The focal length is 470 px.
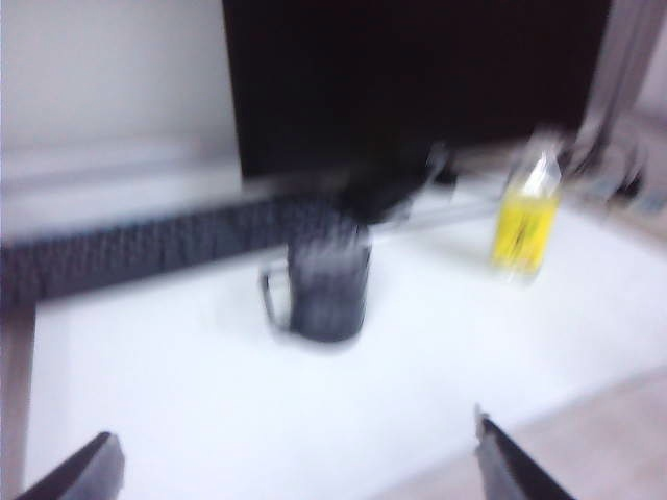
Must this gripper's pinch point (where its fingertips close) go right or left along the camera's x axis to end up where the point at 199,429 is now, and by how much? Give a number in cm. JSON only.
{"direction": "left", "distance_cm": 10.2}

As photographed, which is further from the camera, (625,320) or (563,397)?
(625,320)

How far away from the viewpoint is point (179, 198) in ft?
2.080

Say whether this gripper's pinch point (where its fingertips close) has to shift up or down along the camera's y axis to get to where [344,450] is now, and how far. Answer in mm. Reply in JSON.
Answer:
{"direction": "down", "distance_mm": 113}

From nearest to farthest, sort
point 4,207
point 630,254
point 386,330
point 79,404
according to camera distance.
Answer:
point 79,404
point 386,330
point 4,207
point 630,254

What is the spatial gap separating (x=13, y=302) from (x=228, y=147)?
0.305 meters

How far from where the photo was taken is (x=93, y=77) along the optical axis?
21.42 inches

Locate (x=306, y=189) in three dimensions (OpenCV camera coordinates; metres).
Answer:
(-0.053, -0.092, 0.698)

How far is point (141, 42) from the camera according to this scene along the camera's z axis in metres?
0.549

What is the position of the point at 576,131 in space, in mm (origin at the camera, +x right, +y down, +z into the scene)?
(368, -188, 748)

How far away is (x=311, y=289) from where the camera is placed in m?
0.410

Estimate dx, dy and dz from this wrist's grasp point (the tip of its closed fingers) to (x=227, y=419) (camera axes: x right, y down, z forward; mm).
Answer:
(-82, 96, 284)

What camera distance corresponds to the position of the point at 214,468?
34.2 centimetres

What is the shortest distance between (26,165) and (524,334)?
0.580m

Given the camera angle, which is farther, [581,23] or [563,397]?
[581,23]

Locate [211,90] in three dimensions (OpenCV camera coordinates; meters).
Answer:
(-0.168, -0.206, 0.608)

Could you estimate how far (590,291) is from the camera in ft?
1.802

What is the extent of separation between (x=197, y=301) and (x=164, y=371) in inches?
3.93

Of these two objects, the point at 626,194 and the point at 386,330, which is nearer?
the point at 386,330

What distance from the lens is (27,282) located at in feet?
1.598

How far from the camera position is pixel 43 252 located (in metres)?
0.533

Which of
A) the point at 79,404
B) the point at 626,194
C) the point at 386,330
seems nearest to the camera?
the point at 79,404

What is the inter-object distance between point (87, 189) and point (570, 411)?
574 millimetres

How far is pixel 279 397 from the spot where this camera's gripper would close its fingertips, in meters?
0.319

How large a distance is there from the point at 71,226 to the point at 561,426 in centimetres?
58.0

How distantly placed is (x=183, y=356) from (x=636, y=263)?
552mm

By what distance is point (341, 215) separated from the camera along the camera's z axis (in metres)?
0.629
